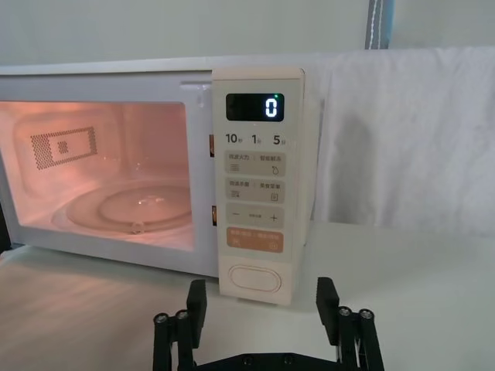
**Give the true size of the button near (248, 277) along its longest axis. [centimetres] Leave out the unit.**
5.7

